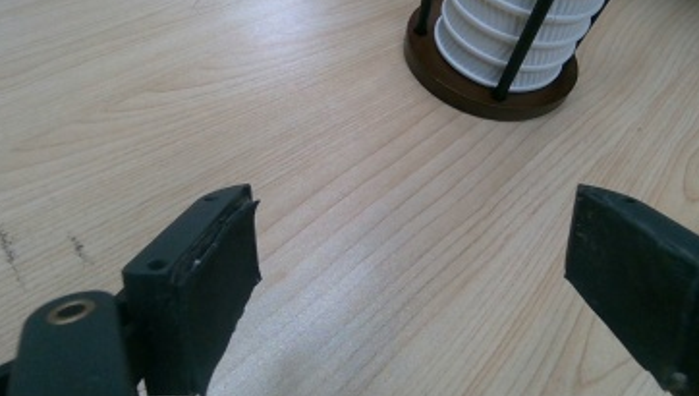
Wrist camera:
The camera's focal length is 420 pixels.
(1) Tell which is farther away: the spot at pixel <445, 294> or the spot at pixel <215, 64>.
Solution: The spot at pixel <215, 64>, by depth.
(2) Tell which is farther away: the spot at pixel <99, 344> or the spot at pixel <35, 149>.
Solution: The spot at pixel <35, 149>, by depth.
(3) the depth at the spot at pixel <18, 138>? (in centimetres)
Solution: Approximately 19.6 centimeters.
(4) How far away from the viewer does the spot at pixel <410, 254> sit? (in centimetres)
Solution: Roughly 18.3 centimeters from the viewpoint.
